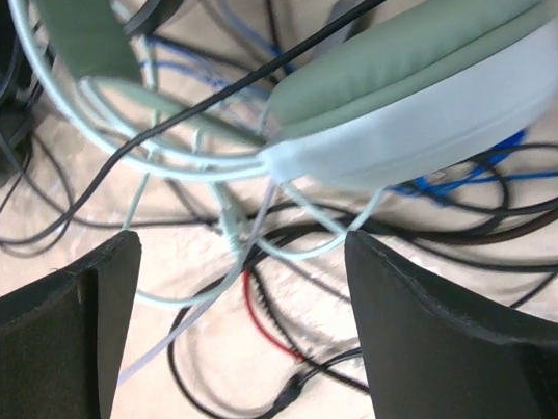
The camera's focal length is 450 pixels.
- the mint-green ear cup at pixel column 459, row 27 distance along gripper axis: 36 mm.
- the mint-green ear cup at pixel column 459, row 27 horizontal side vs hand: Right.
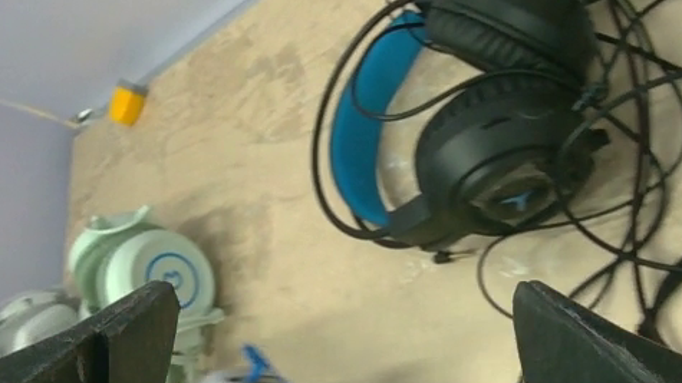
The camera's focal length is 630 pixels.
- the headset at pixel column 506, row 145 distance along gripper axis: 151 mm.
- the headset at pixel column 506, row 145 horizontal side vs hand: Right.
